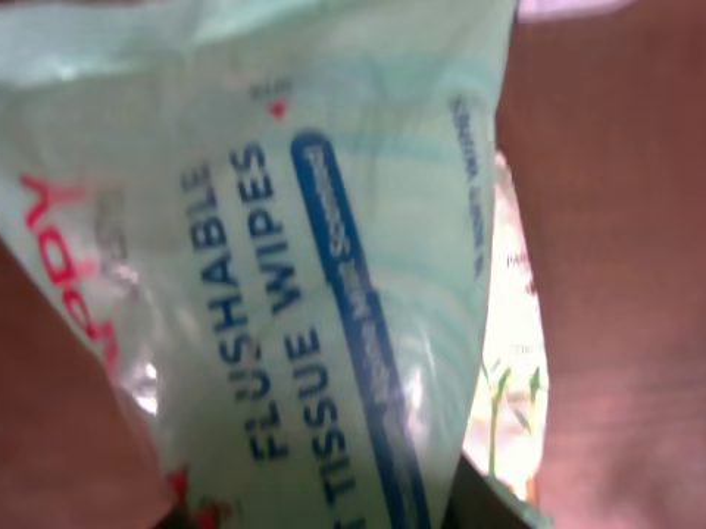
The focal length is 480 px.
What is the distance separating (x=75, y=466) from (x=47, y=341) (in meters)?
0.075

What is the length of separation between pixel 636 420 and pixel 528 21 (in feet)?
0.928

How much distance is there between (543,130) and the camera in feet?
1.062

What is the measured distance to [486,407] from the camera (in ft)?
0.879

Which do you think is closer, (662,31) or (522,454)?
(522,454)

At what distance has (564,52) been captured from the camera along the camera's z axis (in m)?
0.328

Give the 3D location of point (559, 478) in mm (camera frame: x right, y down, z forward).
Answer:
(138, 143, 319)

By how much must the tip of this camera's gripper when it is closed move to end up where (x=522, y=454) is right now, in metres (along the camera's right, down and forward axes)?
(0.097, 0.072, 0.171)

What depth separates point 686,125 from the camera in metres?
0.340

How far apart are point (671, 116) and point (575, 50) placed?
8.4cm

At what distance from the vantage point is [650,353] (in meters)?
0.331

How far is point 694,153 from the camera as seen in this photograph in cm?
34.0

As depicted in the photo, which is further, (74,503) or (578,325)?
(578,325)

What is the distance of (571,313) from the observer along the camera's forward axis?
0.323 meters

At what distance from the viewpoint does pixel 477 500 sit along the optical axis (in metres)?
0.063

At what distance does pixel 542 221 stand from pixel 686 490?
0.214m

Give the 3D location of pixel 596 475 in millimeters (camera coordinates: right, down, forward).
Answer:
(164, 143, 322)

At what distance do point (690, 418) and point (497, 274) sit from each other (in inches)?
7.87

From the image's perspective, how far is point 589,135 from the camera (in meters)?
0.328

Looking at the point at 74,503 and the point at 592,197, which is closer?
the point at 74,503

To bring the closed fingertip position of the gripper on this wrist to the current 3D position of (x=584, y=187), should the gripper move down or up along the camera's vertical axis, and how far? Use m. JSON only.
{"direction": "up", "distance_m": 0.087}

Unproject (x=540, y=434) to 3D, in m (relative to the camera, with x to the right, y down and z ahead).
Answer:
(0.107, 0.098, 0.274)

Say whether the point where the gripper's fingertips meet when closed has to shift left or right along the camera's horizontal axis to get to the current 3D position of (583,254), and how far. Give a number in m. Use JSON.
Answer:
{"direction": "right", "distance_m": 0.159}

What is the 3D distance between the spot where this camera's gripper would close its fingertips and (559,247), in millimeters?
272
